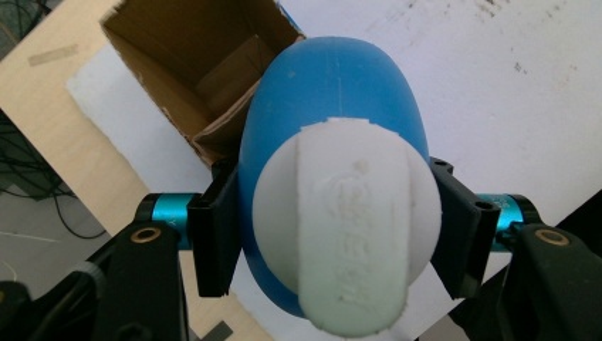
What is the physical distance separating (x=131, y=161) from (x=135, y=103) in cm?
7.1

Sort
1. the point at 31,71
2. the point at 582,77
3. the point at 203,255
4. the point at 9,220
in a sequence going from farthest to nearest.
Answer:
the point at 9,220 > the point at 31,71 > the point at 582,77 > the point at 203,255

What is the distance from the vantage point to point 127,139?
1.236 ft

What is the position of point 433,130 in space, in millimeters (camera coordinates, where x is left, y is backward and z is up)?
(-150, -348, 46)

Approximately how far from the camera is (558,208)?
1.127ft

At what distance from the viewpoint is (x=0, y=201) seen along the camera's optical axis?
1.196 meters

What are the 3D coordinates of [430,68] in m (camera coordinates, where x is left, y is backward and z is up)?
(-0.146, -0.346, 0.115)

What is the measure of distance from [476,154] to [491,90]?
2.89 inches

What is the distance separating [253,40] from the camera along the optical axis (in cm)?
35.2

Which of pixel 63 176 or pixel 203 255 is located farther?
pixel 63 176

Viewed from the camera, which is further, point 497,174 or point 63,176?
point 63,176

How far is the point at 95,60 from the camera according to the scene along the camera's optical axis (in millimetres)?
377

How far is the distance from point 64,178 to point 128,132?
0.115 meters

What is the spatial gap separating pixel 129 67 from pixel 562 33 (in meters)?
0.431

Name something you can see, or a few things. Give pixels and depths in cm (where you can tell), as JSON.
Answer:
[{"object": "white cap", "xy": [351, 235]}, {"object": "box", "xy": [192, 64], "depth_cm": 32.1}, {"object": "blue bottle", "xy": [330, 107]}]

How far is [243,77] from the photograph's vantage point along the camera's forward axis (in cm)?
35.6

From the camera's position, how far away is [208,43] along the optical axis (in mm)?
310

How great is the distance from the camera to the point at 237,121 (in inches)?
8.60
